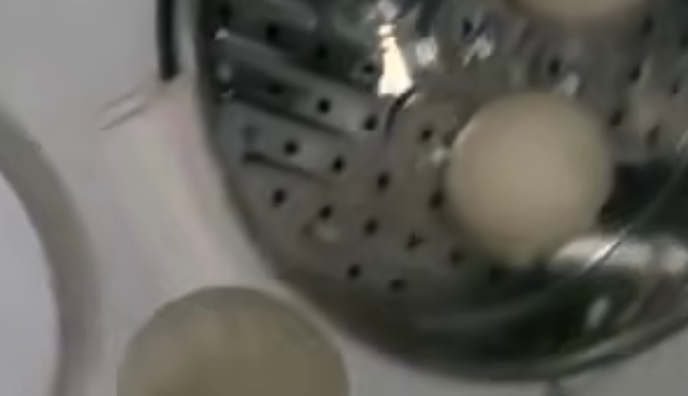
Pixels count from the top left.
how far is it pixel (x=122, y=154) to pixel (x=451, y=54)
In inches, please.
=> 6.6 inches
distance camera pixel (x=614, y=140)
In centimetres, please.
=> 41.1 centimetres
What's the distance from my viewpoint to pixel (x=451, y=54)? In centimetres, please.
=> 38.5 centimetres
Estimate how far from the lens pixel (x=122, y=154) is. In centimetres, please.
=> 29.6 centimetres
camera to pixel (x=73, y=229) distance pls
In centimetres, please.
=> 46.6 centimetres
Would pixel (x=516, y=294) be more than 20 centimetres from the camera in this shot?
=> Yes
